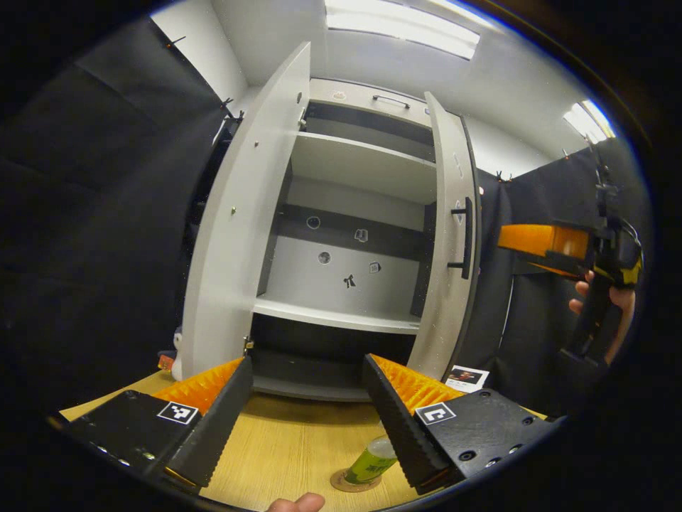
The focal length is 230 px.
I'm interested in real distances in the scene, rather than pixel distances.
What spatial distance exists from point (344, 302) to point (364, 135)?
593mm

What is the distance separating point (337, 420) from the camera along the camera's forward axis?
465mm

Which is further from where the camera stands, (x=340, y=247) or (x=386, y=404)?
(x=340, y=247)

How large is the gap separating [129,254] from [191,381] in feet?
2.48

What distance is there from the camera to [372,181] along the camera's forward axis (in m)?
0.65

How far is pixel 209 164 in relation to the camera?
0.87 m

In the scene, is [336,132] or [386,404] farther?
[336,132]

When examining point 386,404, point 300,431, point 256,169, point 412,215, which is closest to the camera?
point 386,404

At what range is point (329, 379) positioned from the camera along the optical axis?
20.07 inches

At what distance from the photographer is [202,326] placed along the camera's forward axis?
16.4cm

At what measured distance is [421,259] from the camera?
72.8 cm

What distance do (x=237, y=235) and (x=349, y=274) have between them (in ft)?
1.63

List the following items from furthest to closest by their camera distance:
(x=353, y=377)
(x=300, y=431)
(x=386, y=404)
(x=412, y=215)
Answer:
1. (x=412, y=215)
2. (x=353, y=377)
3. (x=300, y=431)
4. (x=386, y=404)

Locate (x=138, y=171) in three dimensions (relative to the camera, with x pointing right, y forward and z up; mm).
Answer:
(-674, 495, 338)

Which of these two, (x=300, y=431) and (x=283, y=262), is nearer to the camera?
(x=300, y=431)

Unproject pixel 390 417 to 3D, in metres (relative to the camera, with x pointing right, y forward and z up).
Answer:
(0.027, 0.084, -0.089)

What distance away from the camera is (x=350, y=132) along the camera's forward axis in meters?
0.61

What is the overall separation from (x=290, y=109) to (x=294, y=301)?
57.3cm

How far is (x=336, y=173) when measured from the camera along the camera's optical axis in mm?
634

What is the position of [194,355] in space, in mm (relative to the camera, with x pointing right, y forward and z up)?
(-120, 146, -96)

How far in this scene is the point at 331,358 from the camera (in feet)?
2.16

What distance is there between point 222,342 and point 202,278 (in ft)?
0.39

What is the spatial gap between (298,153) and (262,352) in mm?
632
